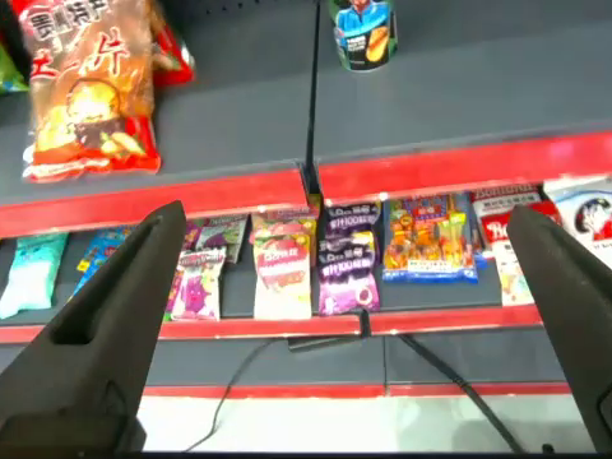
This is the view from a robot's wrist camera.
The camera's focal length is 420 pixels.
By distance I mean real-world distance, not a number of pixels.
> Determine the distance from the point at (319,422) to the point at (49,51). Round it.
39 inches
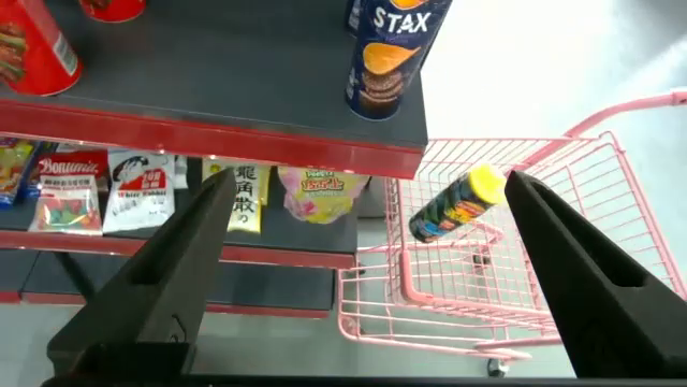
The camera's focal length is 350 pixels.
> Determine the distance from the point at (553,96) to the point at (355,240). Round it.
71 inches
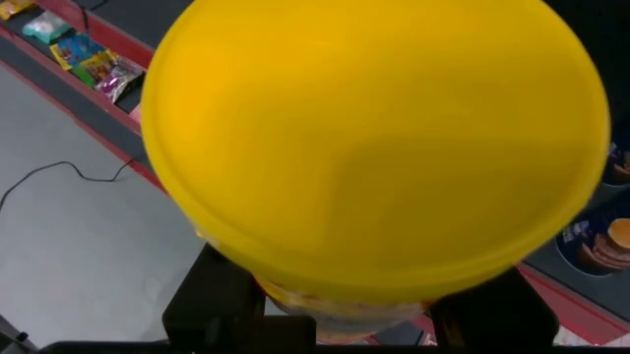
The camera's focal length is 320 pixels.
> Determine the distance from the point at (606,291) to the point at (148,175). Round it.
56 inches
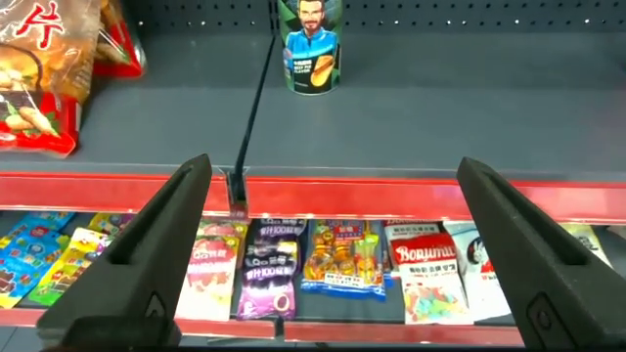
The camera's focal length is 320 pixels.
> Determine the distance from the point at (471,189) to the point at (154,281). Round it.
4 inches
